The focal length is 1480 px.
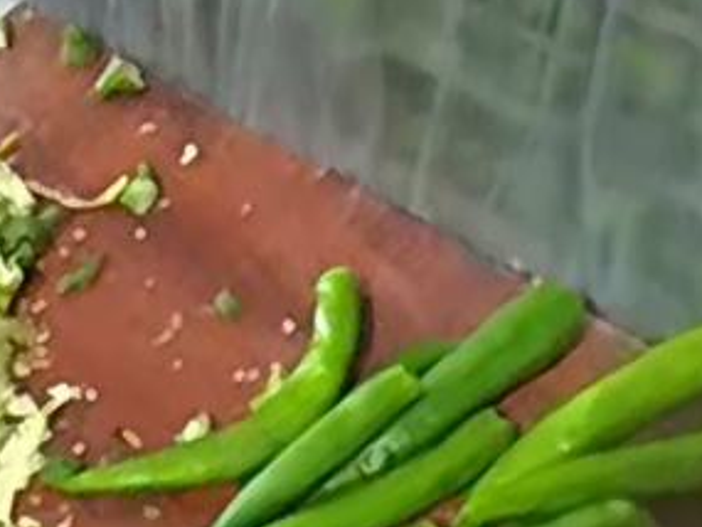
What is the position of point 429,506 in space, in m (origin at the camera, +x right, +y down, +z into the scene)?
(0.028, 0.086, 0.524)

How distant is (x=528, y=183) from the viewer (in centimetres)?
55.7

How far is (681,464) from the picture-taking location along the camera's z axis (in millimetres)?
531

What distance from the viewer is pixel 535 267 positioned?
0.591 metres

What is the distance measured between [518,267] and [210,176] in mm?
135

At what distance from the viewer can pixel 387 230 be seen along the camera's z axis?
0.608m

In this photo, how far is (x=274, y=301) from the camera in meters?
0.590

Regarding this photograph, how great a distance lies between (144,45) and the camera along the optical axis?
0.641 meters

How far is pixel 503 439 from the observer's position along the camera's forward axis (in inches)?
21.12

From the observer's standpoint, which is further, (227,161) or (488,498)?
(227,161)

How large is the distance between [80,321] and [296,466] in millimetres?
118

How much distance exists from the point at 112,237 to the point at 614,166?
0.684 feet

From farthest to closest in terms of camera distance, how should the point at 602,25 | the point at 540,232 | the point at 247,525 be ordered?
the point at 540,232 → the point at 247,525 → the point at 602,25

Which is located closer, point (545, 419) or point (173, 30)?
point (545, 419)

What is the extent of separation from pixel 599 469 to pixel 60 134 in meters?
0.275

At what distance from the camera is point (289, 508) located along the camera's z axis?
1.700ft

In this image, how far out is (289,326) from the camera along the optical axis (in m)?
0.584

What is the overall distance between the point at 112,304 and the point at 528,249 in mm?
167

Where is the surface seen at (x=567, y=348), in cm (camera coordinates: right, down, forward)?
(8.2, 3.2, 56.9)

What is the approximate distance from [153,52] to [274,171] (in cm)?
7.7

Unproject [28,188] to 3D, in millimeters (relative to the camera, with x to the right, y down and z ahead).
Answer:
(-134, -31, 611)

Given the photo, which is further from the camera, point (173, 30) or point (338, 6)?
point (173, 30)

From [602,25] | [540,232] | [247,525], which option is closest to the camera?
[602,25]
